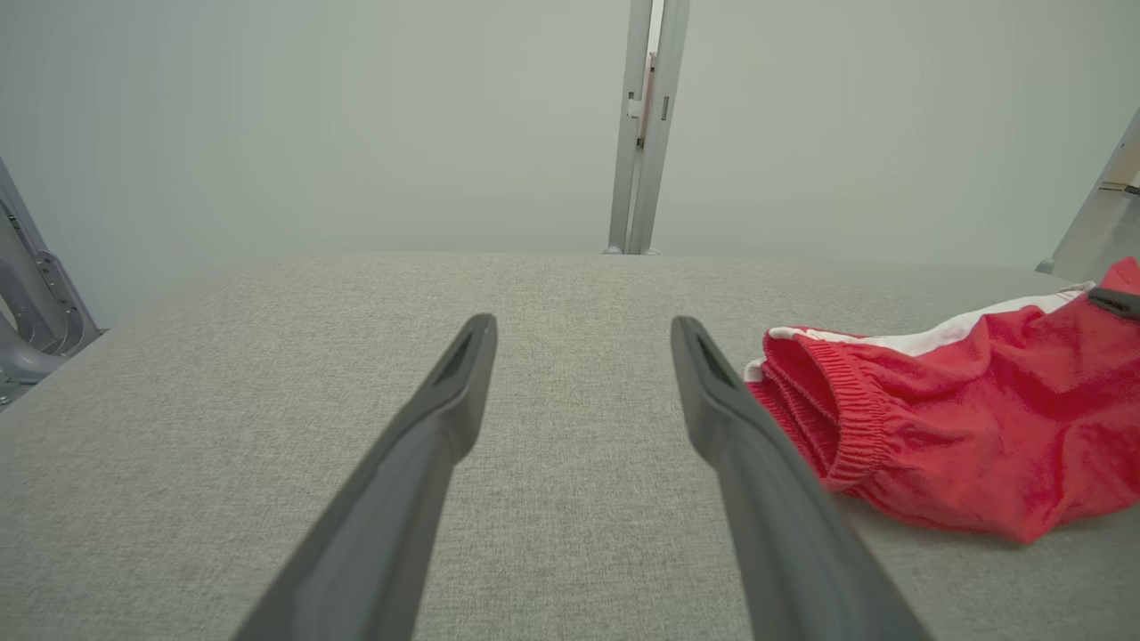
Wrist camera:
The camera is 20.0 centimetres above the work surface.
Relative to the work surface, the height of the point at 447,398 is 14.2 centimetres.
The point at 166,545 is 0.0 centimetres above the work surface.
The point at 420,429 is 14.2 centimetres above the work surface.
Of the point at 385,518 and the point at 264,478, the point at 385,518 is higher.
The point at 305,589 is 14.4 centimetres above the work surface.
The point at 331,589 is 14.2 centimetres above the work surface.
